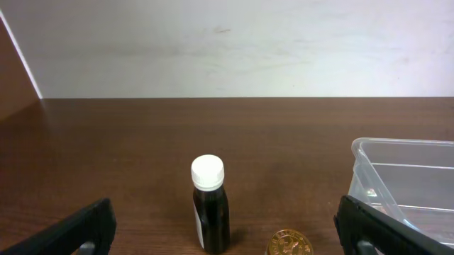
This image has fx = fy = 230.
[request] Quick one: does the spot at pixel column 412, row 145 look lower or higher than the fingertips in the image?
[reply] The spot at pixel column 412, row 145 is higher in the image.
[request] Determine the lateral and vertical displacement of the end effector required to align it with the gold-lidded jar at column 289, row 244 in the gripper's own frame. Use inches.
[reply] The gripper should go 2.2 in right and 4.4 in down.
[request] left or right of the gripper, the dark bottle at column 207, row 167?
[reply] Should be left.
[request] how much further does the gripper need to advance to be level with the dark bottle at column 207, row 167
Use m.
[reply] I'd say 0.100 m.
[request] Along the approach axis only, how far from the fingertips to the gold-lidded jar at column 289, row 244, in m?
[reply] 0.068 m in the pointing direction.
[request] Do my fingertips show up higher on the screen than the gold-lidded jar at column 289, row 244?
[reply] Yes.
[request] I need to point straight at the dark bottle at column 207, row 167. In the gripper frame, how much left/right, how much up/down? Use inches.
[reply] The sideways and vertical offset from the gripper's axis to the dark bottle at column 207, row 167 is 0.7 in left and 2.0 in down.
